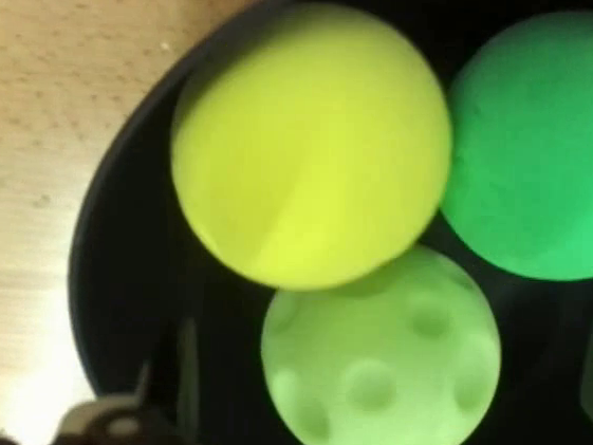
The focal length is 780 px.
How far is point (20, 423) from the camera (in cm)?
29.2
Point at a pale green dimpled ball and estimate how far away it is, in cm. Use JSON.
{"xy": [378, 348], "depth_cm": 20.3}
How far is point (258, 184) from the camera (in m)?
0.18
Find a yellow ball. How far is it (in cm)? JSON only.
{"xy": [313, 123], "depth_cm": 17.2}
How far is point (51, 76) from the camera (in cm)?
21.3
